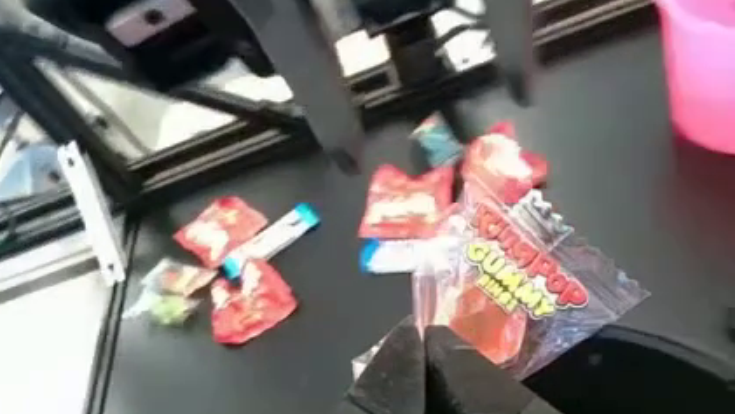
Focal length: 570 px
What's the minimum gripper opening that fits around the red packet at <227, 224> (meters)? 0.071 meters.
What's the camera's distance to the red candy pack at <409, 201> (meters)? 0.498 meters.
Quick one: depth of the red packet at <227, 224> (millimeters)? 568 millimeters.
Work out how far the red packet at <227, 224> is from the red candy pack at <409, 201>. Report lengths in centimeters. 19.0 centimeters.
